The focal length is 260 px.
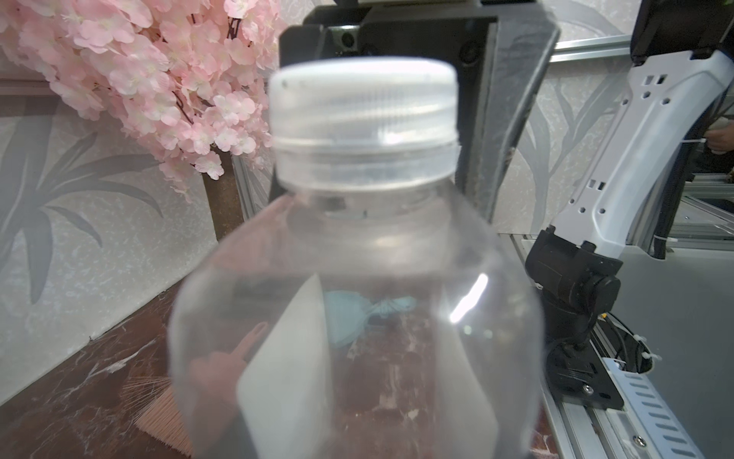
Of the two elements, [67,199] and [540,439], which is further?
[67,199]

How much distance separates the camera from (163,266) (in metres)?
0.607

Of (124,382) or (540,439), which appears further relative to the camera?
(124,382)

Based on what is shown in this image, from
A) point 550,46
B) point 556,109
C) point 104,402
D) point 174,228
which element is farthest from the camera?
point 174,228

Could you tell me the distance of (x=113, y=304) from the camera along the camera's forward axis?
0.514 meters

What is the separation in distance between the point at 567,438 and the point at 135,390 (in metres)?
0.555

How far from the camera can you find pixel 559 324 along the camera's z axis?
342 millimetres

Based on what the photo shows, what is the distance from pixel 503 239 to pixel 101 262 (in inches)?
34.24

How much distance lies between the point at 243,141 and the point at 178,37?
0.455 feet

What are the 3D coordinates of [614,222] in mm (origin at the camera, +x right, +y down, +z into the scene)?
(275, -6, 283)

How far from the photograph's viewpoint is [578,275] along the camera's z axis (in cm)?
29.8

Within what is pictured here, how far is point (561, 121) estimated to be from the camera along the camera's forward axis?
540 millimetres

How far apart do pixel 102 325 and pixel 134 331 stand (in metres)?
0.097

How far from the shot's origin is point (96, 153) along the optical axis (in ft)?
1.590

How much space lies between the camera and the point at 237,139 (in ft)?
1.323

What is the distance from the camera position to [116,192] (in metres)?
0.516

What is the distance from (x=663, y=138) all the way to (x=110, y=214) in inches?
33.38

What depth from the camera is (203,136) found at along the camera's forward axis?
0.371 m

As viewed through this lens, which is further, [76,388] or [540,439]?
[76,388]

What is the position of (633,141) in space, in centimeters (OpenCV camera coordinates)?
(28.0, -8.5, 26.7)

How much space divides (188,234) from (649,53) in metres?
0.880

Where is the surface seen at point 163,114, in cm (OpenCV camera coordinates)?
(-25.7, -13.5, 32.4)

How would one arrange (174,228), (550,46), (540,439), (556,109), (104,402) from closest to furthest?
(550,46)
(540,439)
(104,402)
(556,109)
(174,228)
